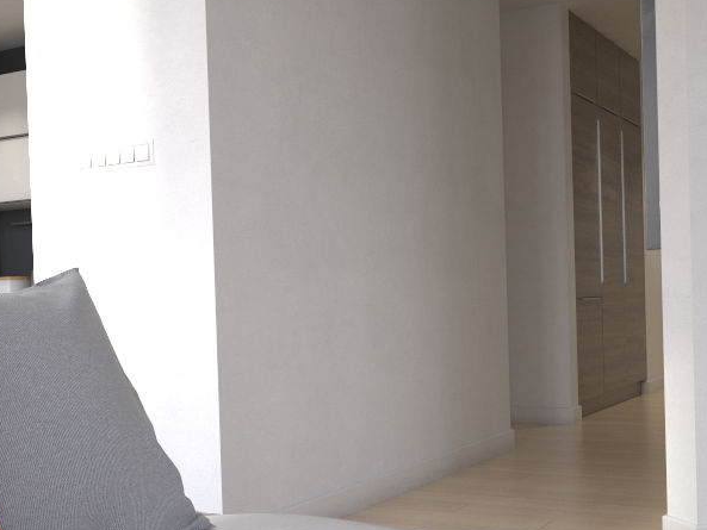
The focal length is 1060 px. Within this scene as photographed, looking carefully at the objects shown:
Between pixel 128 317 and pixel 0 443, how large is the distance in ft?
6.83

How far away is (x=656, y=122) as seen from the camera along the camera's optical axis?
11.0 feet

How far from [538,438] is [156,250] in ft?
10.2

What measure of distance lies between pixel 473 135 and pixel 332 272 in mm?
1572

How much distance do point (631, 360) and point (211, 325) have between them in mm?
5101

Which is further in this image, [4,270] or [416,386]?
[4,270]

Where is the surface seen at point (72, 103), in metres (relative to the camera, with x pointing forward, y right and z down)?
(3.46, -0.93, -0.53)

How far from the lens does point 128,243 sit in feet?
11.0

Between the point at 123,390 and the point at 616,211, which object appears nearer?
the point at 123,390

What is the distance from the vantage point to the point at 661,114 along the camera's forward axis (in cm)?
327

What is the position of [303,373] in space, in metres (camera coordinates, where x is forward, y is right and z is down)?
(3.62, -0.17, 0.37)

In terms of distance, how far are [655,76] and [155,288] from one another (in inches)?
65.9

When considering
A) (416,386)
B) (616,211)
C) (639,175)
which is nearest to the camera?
(416,386)

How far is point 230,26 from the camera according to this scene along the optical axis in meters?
3.33

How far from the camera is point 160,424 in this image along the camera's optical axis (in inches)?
129

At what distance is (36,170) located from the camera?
3.53 meters

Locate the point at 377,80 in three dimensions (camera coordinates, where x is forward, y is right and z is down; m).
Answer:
(4.22, 0.09, -0.72)

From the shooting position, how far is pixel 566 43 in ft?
21.3

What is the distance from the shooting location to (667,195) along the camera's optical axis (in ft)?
10.6

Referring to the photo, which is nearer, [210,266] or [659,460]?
[210,266]

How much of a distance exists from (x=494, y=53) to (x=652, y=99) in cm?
213

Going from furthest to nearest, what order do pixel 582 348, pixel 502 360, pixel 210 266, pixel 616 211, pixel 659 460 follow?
pixel 616 211, pixel 582 348, pixel 502 360, pixel 659 460, pixel 210 266

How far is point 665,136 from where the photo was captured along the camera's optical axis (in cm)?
325
